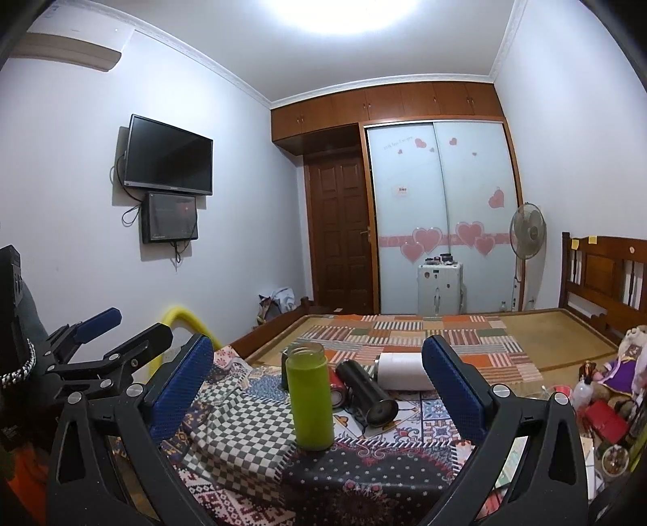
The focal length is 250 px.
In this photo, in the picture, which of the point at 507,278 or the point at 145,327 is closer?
the point at 145,327

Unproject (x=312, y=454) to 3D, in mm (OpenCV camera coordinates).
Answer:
(-7, 290, 313)

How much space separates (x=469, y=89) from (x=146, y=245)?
307.8 centimetres

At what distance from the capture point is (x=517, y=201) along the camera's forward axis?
5.674 ft

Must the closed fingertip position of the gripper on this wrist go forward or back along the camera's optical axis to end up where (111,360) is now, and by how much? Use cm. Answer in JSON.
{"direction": "back", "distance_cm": 3.0}

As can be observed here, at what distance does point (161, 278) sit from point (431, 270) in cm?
191.5

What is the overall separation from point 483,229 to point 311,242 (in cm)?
208.1

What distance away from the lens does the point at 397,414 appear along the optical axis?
392mm

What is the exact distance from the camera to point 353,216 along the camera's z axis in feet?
9.732

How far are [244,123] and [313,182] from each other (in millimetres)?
1287

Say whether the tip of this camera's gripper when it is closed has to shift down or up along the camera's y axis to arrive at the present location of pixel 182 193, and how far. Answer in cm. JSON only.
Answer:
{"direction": "up", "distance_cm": 51.5}

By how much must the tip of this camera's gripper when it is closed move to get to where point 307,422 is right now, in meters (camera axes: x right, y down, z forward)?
(-0.014, 0.188, 0.188)

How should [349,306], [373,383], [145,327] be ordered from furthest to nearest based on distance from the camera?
1. [349,306]
2. [145,327]
3. [373,383]

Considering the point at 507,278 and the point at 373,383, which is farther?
the point at 507,278

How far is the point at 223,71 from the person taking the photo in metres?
1.582

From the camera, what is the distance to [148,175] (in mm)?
1083

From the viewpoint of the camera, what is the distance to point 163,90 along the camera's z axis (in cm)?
111.6

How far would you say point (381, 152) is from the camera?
2193 millimetres

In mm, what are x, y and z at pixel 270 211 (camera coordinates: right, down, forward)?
(-484, -595, 2539)

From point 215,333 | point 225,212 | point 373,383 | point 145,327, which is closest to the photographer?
point 373,383

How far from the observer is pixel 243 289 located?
208.4 centimetres

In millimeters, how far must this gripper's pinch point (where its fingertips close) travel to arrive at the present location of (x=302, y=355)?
214

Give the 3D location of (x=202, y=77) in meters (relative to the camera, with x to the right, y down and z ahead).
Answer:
(-0.921, -1.545, 1.411)

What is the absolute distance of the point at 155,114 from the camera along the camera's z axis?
43.54 inches

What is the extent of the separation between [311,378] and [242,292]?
1853 mm

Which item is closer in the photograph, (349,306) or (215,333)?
(215,333)

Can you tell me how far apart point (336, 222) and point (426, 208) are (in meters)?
1.225
